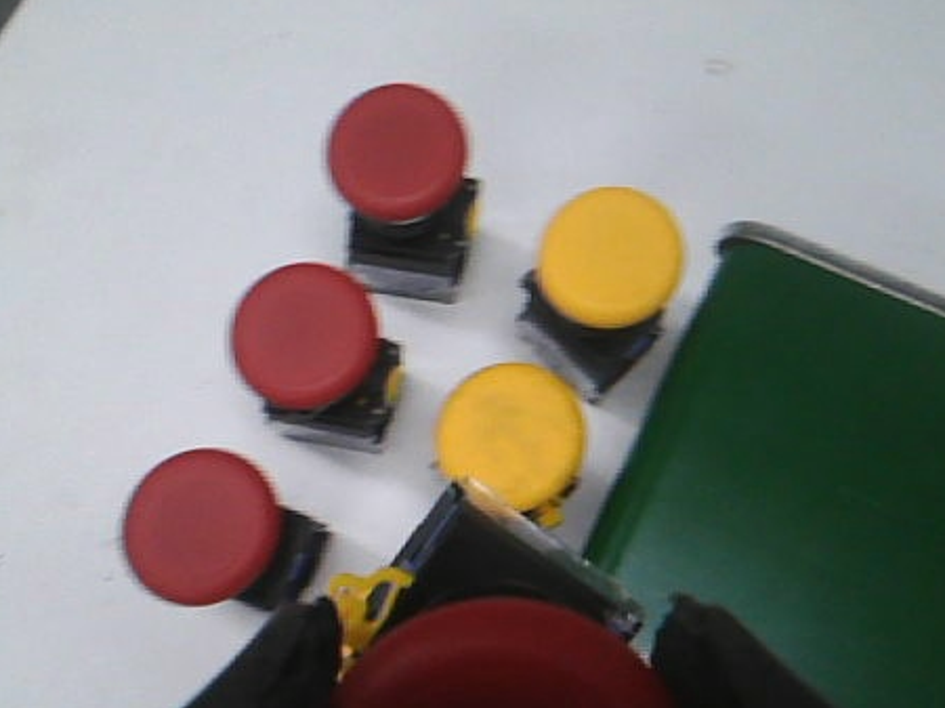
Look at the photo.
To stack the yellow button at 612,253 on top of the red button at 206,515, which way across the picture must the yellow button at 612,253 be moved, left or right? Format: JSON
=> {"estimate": "left"}
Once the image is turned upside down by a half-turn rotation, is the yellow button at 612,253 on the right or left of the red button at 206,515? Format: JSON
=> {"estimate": "left"}
